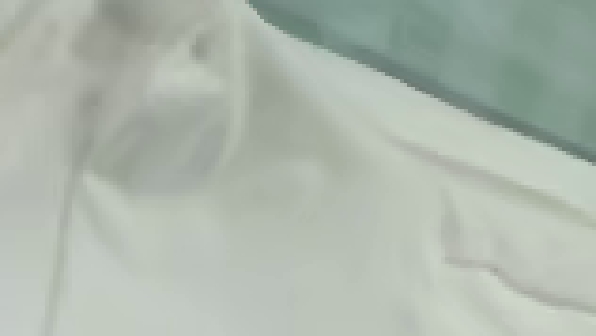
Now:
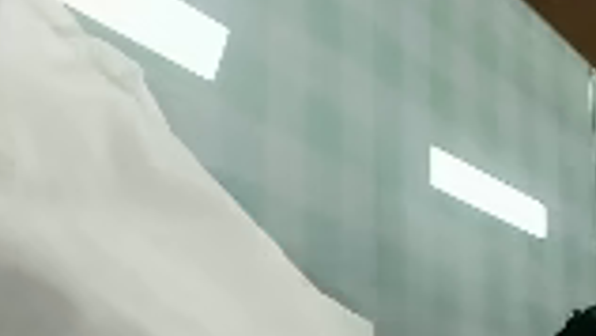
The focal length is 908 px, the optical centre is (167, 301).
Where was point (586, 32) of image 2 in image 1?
out of view
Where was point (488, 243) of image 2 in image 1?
out of view
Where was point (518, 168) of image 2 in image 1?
out of view
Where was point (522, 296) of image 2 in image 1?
out of view
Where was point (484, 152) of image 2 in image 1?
out of view
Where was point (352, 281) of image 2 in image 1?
out of view
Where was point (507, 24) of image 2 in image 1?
out of view
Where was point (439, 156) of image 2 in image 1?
out of view
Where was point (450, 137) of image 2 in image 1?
out of view
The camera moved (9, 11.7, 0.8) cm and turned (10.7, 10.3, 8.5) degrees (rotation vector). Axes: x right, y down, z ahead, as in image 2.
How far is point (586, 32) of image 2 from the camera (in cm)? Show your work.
Match in image 1: out of view, so can't triangulate
Estimated depth ~ 95.6 cm
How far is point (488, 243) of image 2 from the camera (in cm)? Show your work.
Match in image 1: out of view, so can't triangulate
Estimated depth ~ 72.7 cm
